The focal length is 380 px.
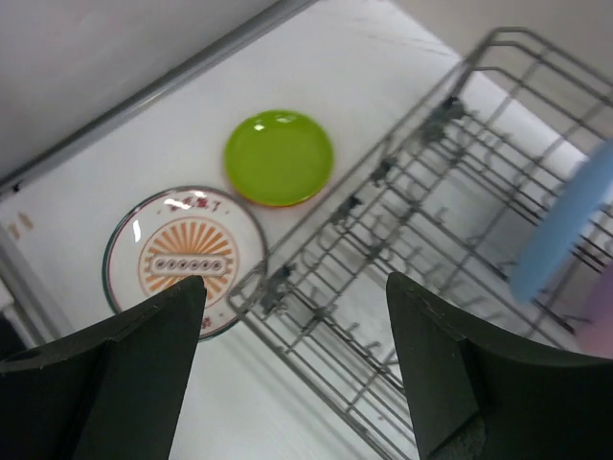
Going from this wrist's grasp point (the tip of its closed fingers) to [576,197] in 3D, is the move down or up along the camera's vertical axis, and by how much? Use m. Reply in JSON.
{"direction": "up", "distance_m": 0.049}

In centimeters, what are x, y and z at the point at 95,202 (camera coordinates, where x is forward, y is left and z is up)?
(50.6, 28.7, 4.1)

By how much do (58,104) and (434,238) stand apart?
1.875 ft

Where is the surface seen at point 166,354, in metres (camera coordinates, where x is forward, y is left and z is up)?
(0.109, 0.041, -0.035)

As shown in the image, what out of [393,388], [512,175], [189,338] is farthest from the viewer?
[512,175]

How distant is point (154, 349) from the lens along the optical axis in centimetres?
10.1

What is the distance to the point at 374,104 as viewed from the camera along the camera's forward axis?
57.5 centimetres

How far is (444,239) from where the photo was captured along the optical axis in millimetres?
500

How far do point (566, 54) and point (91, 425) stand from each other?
2.014 ft

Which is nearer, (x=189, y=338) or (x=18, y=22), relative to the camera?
(x=189, y=338)

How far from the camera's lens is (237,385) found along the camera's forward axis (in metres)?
0.433

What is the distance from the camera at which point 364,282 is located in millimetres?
480

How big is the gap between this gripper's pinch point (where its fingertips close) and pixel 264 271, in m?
0.321

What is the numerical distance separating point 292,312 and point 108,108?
0.459 metres

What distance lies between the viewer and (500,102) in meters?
0.580

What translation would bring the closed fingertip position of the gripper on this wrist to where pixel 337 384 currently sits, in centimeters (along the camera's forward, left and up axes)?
(28.7, -3.9, -15.6)

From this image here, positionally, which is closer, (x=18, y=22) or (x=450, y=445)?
(x=450, y=445)

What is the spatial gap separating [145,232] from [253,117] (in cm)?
21.7

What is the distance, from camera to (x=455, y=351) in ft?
0.258

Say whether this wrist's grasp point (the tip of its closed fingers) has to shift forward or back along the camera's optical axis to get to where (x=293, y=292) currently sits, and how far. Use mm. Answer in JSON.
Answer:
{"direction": "forward", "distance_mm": 320}

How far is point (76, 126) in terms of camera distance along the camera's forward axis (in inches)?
23.53

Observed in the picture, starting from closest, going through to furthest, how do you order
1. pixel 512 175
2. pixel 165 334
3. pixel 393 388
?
1. pixel 165 334
2. pixel 393 388
3. pixel 512 175

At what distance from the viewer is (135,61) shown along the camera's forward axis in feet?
1.935

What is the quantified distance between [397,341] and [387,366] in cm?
34.1

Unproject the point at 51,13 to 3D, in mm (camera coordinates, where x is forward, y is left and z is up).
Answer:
(458, 314, 268)

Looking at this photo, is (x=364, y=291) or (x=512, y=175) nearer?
(x=364, y=291)

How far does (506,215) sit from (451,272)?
0.392ft
